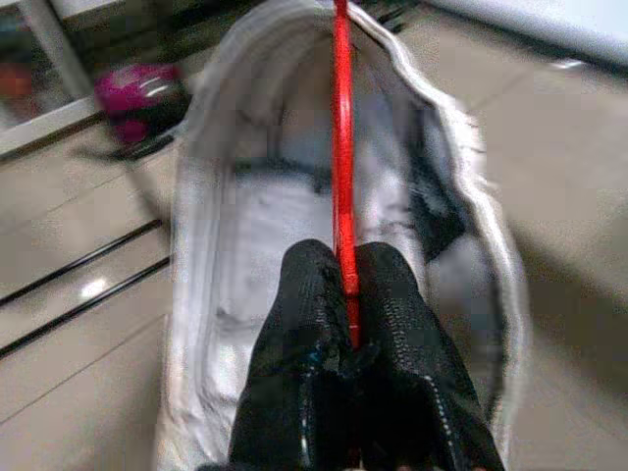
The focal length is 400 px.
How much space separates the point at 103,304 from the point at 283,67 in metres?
0.93

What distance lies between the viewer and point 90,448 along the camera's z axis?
0.76 metres

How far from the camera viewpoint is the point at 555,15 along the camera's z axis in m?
0.23

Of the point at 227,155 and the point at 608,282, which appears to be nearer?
the point at 227,155

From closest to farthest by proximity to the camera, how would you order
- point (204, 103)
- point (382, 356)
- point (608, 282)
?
point (382, 356)
point (204, 103)
point (608, 282)

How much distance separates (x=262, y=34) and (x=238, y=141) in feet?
0.17

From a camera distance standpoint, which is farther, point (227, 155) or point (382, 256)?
point (227, 155)

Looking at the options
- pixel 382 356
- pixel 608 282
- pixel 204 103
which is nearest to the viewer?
pixel 382 356

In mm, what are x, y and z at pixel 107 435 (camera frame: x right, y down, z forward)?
(-400, 397, 776)

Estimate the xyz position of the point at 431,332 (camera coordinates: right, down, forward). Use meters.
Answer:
(0.019, 0.016, 0.064)

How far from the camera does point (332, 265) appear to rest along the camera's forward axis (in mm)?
78

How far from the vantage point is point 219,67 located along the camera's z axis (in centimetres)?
15.9

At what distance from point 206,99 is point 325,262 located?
12.0cm

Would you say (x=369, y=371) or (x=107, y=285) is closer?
(x=369, y=371)

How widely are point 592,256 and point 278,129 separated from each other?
1010 mm

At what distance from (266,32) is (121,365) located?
0.88 metres

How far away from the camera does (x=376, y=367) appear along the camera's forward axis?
0.06m

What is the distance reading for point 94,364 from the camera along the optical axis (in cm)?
84.8

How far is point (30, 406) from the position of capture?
2.678ft

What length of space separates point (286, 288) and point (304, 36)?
10.8 cm

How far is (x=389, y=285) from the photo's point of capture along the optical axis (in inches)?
2.85

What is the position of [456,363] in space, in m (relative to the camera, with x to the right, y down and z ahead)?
(0.022, 0.020, 0.062)

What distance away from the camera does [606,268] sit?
907mm
